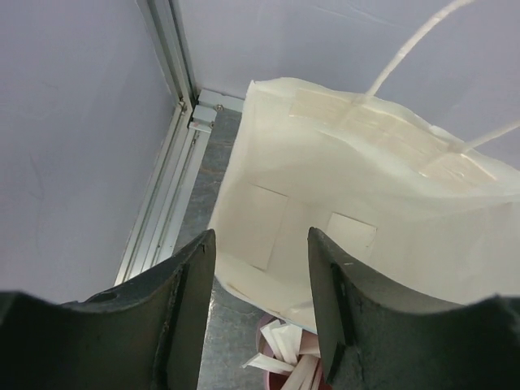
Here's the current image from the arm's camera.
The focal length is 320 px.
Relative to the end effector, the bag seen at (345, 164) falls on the right.
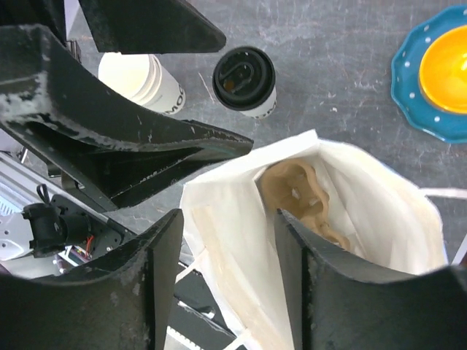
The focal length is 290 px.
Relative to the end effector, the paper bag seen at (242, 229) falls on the right.
